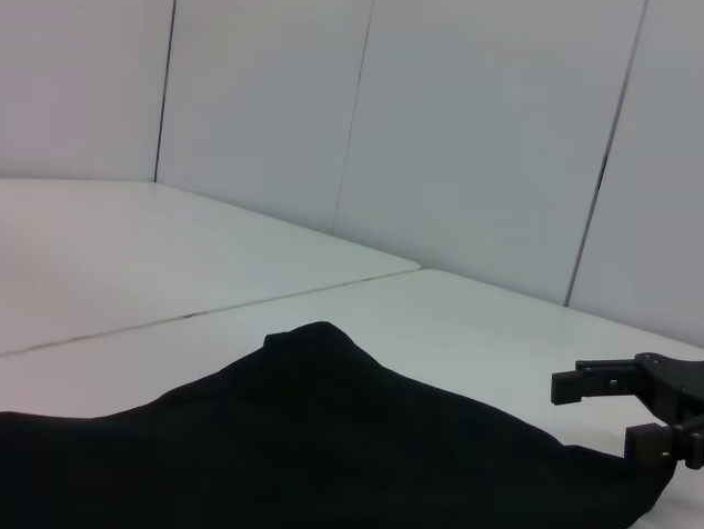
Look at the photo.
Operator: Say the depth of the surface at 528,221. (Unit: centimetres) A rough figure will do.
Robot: It's 88 centimetres away.
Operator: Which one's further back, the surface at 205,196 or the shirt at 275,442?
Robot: I'd go with the surface at 205,196.
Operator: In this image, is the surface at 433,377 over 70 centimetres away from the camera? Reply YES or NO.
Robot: NO.
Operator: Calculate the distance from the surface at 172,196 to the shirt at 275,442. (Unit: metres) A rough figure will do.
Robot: Around 0.79 metres.
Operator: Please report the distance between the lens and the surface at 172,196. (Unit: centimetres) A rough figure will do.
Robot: Around 110 centimetres.
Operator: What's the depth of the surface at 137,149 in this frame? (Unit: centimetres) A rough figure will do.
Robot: Approximately 110 centimetres.
